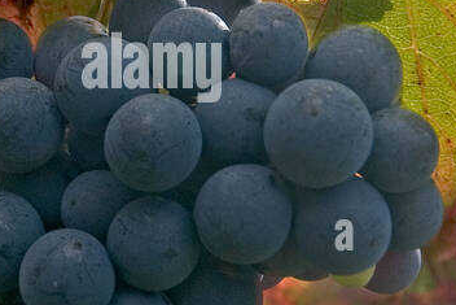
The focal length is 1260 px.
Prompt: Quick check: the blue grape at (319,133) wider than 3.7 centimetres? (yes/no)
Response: No

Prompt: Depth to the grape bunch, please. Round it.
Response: Roughly 21 centimetres.

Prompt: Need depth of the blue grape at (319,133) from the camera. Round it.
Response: The blue grape at (319,133) sits about 19 centimetres away.

